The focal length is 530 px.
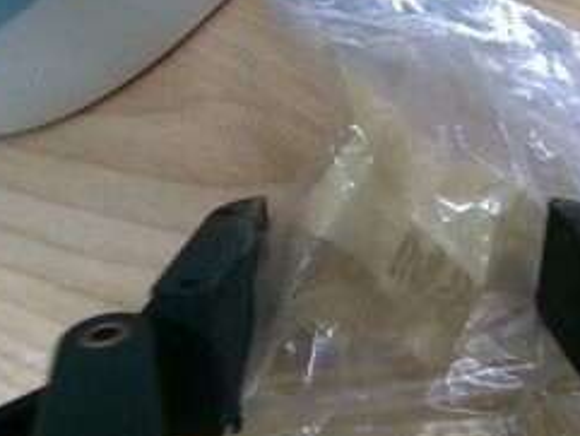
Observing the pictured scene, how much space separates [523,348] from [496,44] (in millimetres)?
65

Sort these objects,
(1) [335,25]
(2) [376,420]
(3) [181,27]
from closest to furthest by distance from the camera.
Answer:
(2) [376,420]
(1) [335,25]
(3) [181,27]

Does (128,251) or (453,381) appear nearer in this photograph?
(453,381)

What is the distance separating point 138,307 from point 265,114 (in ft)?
0.173

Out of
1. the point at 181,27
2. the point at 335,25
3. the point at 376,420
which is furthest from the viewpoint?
the point at 181,27

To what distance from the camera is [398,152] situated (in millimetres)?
89

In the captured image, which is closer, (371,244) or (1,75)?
(371,244)

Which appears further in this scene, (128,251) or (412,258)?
(128,251)

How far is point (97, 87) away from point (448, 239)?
9.0cm

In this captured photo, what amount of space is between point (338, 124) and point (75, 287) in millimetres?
65

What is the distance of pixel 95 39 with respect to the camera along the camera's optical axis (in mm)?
118

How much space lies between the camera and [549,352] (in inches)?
3.23

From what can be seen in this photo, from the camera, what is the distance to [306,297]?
90 millimetres

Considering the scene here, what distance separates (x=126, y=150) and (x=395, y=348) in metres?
0.080

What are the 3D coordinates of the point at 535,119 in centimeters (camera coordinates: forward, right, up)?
(9.7, 4.8, 1.9)

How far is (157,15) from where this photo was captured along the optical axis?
0.126 meters

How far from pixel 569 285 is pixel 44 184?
4.46 inches

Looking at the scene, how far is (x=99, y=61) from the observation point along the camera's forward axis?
4.85 inches

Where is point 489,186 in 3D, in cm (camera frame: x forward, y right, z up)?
(8.7, 3.5, 0.5)

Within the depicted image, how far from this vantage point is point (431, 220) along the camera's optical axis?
0.280 ft

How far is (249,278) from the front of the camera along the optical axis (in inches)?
3.36

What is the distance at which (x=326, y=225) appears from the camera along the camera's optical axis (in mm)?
91

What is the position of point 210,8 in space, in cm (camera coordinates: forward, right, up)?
(13.9, -2.0, 5.4)
